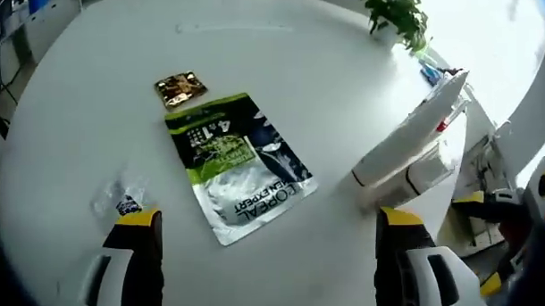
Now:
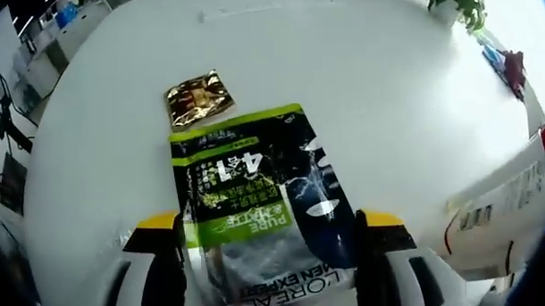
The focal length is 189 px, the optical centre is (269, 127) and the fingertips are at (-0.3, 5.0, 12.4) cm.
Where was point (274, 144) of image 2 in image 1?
[236, 115]
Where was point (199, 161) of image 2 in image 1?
[189, 129]
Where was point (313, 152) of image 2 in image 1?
[260, 118]
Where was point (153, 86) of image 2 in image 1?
[141, 79]
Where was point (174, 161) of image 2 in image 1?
[171, 131]
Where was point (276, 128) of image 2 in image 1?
[236, 107]
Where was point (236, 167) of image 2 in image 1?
[215, 129]
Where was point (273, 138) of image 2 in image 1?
[235, 113]
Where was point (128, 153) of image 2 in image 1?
[126, 127]
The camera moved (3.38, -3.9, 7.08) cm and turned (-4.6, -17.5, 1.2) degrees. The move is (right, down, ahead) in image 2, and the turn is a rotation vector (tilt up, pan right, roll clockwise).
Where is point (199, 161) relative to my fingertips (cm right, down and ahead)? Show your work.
In image 1: (189, 129)
Lens distortion: small
Without the rotation = (189, 129) rotated by (4.6, 17.5, -1.2) degrees = (251, 115)
Parallax in x = 251 − 199 = 52 px
Pixels from centre = 251 − 269 = -18 px
Depth = (focal length × move right − pixels from centre × move ahead) / parallax = (189 × 3.38 − (-18) × 7.08) / 52 = (638.82 − (-127.44)) / 52 = 766.26 / 52 = 14.7 cm
Right of the camera ≈ -5.7 cm
Down from the camera ≈ 2.9 cm
Offset = (right, down, depth) − fingertips = (-5.7, 2.9, 14.7) − (-0.3, 5.0, 12.4) = (-5.4, -2.1, 2.3) cm
Would closing now pinch that exact spot? no
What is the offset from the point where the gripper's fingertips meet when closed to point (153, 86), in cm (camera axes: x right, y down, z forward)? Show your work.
In image 1: (141, 79)
Lens distortion: too large to triangulate
Depth ≈ 19.8 cm
Right of the camera ≈ -14.3 cm
Down from the camera ≈ -5.0 cm
Offset = (right, down, depth) − fingertips = (-14.3, -5.0, 19.8) − (-0.3, 5.0, 12.4) = (-14.0, -10.0, 7.4) cm
Would closing now pinch that exact spot? no
